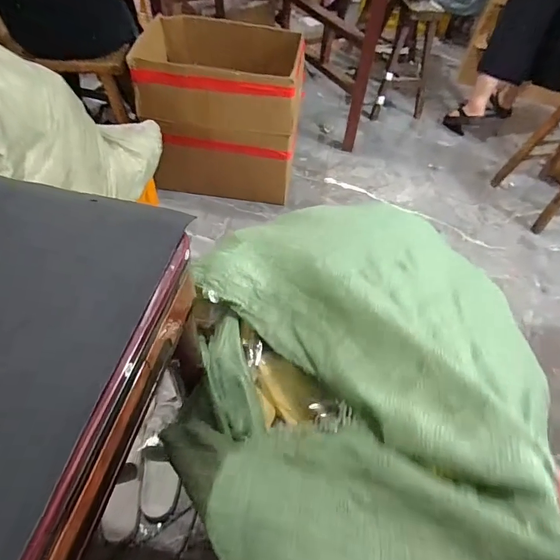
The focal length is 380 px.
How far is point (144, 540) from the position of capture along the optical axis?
0.920 metres

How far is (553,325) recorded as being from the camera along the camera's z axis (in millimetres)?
1346

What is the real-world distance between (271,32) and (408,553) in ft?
5.834

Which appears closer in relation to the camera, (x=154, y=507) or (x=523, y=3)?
(x=154, y=507)

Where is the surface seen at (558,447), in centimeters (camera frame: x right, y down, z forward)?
(82.6, 49.6, 113.0)

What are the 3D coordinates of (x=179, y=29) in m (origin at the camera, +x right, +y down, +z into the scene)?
(-0.397, -0.989, 1.494)

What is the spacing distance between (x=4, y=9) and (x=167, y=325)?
4.590ft

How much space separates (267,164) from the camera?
4.814 ft

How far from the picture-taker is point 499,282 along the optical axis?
1436 millimetres

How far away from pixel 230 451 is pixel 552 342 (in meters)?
1.311

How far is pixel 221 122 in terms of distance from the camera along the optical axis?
134.6 centimetres

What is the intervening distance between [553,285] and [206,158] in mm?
1440

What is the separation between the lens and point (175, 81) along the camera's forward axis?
4.008ft

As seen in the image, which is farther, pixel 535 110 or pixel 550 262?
pixel 535 110

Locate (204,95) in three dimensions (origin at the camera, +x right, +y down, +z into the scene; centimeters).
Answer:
(-25.2, -62.2, 127.4)

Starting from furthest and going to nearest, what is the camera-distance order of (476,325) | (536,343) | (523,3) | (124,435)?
(523,3)
(536,343)
(476,325)
(124,435)

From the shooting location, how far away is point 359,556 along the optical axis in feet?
1.165

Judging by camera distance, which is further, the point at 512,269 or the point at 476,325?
the point at 512,269

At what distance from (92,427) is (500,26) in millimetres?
2537

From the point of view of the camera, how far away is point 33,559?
0.292 meters

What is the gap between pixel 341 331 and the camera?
0.569m

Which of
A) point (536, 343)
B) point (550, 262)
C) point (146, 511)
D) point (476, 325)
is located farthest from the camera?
point (550, 262)

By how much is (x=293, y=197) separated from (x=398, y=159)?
65.1 centimetres
